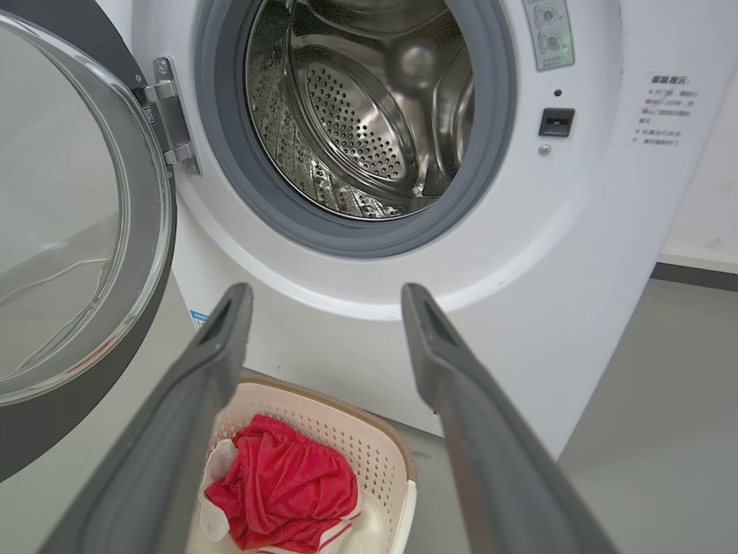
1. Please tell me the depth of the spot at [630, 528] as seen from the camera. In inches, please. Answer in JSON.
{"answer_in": 20.8}
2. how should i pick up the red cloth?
pinch a loose fold and lift gently
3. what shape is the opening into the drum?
it's round.
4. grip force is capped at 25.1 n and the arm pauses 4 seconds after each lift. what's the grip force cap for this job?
the grip force is capped at 25.1 n.
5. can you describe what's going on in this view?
a white front-loading washer stands with its round door swung open and an empty-looking metal drum inside. below it, a light plastic basket holds some red and white fabric on a grey floor. two grey gripper fingers reach in from the bottom of the view.
